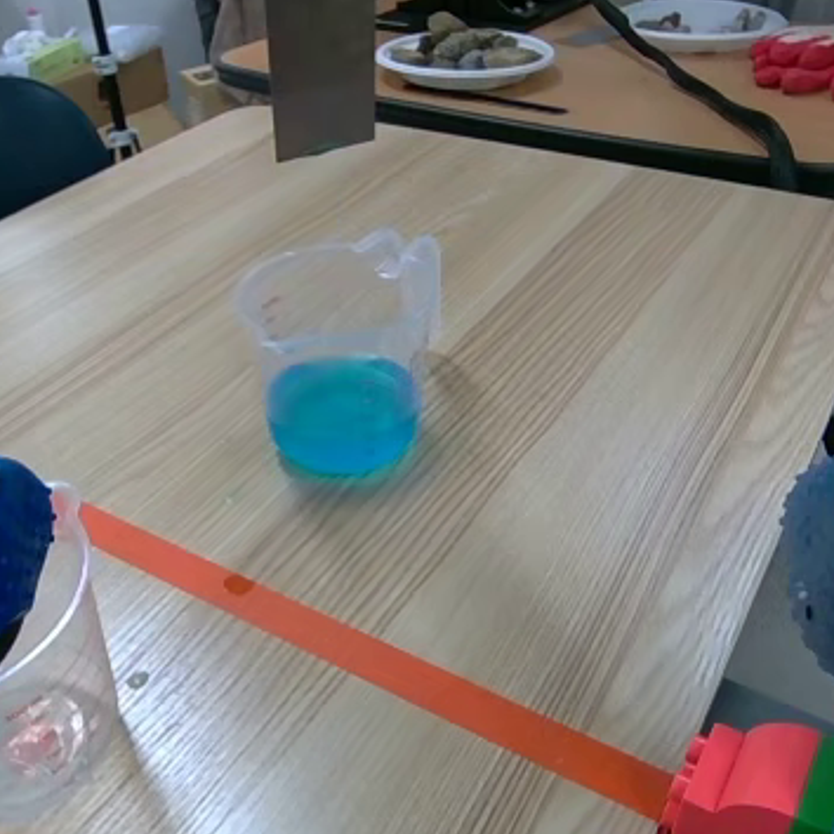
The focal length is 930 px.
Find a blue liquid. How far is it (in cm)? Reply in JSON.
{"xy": [345, 415], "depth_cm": 42.8}
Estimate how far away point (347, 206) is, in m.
0.707
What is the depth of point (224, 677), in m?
0.359
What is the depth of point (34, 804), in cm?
31.4
